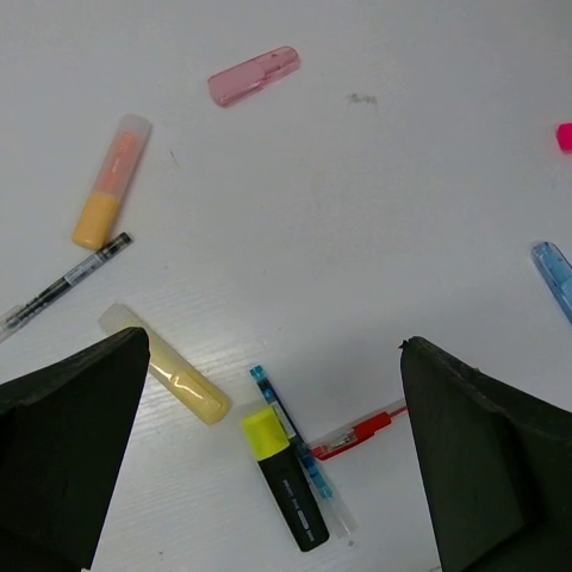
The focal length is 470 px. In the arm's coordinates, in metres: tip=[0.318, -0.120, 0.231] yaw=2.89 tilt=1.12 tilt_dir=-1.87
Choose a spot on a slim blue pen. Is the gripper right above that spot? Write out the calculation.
Slim blue pen: pixel (263, 389)
Going straight down, the gripper lands at: (257, 377)
Offset right in the image ≈ 0.005 m
Offset up in the image ≈ -0.009 m
Image right, in the arm's axes = (cos(yaw), sin(yaw)) = (cos(2.89), sin(2.89)) = (-0.969, 0.249)
Image up, in the arm's axes = (-sin(yaw), cos(yaw)) = (-0.249, -0.969)
Move = offset right × image right + offset up × image up = 0.005 × (-0.969, 0.249) + (-0.009) × (-0.249, -0.969) = (-0.003, 0.010) m
Target = tip + move = (0.318, -0.120) + (-0.003, 0.010) = (0.315, -0.110) m
Length of the move = √((-0.003)² + 0.010²) = 0.010 m
Lined up (within 0.02 m)? 0.010 < 0.02, so yes
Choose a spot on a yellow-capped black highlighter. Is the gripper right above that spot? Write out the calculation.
Yellow-capped black highlighter: pixel (283, 474)
Going straight down, the gripper lands at: (257, 377)
Offset right in the image ≈ 0.020 m
Offset up in the image ≈ -0.069 m
Image right, in the arm's axes = (cos(yaw), sin(yaw)) = (cos(2.89), sin(2.89)) = (-0.969, 0.249)
Image up, in the arm's axes = (-sin(yaw), cos(yaw)) = (-0.249, -0.969)
Move = offset right × image right + offset up × image up = 0.020 × (-0.969, 0.249) + (-0.069) × (-0.249, -0.969) = (-0.002, 0.072) m
Target = tip + move = (0.318, -0.120) + (-0.002, 0.072) = (0.316, -0.048) m
Length of the move = √((-0.002)² + 0.072²) = 0.072 m
Lined up (within 0.02 m)? 0.072 ≥ 0.02, so no
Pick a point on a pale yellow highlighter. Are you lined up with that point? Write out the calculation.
Pale yellow highlighter: pixel (166, 364)
Going straight down, the gripper lands at: (257, 377)
Offset right in the image ≈ -0.068 m
Offset up in the image ≈ 0.008 m
Image right, in the arm's axes = (cos(yaw), sin(yaw)) = (cos(2.89), sin(2.89)) = (-0.969, 0.249)
Image up, in the arm's axes = (-sin(yaw), cos(yaw)) = (-0.249, -0.969)
Move = offset right × image right + offset up × image up = -0.068 × (-0.969, 0.249) + 0.008 × (-0.249, -0.969) = (0.064, -0.025) m
Target = tip + move = (0.318, -0.120) + (0.064, -0.025) = (0.382, -0.145) m
Length of the move = √(0.064² + (-0.025)²) = 0.069 m
Lined up (within 0.02 m)? 0.069 ≥ 0.02, so no
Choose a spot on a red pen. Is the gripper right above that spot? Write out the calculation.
Red pen: pixel (355, 431)
Going straight down, the gripper lands at: (257, 377)
Offset right in the image ≈ 0.076 m
Offset up in the image ≈ -0.040 m
Image right, in the arm's axes = (cos(yaw), sin(yaw)) = (cos(2.89), sin(2.89)) = (-0.969, 0.249)
Image up, in the arm's axes = (-sin(yaw), cos(yaw)) = (-0.249, -0.969)
Move = offset right × image right + offset up × image up = 0.076 × (-0.969, 0.249) + (-0.040) × (-0.249, -0.969) = (-0.064, 0.058) m
Target = tip + move = (0.318, -0.120) + (-0.064, 0.058) = (0.254, -0.062) m
Length of the move = √((-0.064)² + 0.058²) = 0.086 m
Lined up (within 0.02 m)? 0.086 ≥ 0.02, so no
